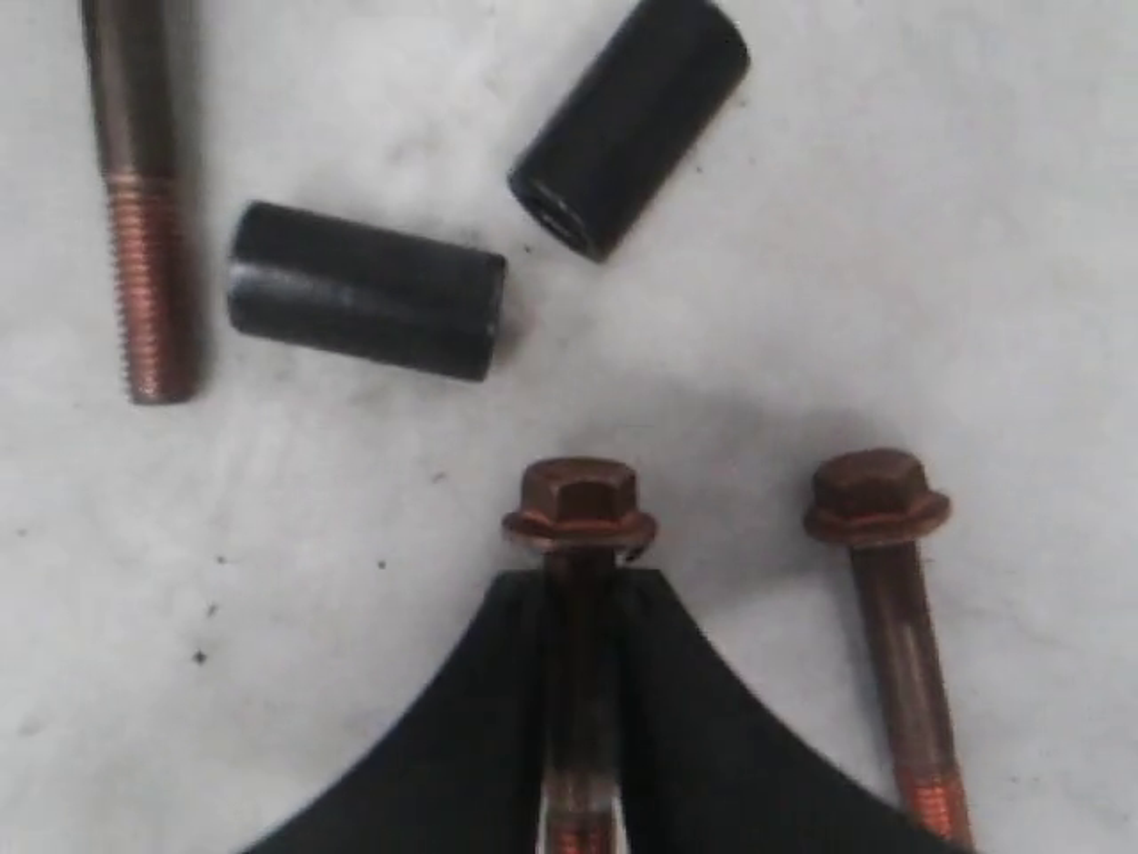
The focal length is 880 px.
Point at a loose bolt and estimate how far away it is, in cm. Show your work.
Pixel: (882, 604)
Edges: (873, 451), (895, 783)
Span in the image = sqrt((895 - 873)**2 + (783 - 451)**2) = 333 px
Physical span ~ 5.3 cm
Depth = focal length * physical span / span in the image = 880 * 5.3 / 333 = 14.0 cm
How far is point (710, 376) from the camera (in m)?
0.142
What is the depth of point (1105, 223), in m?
0.147
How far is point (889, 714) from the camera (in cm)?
13.5
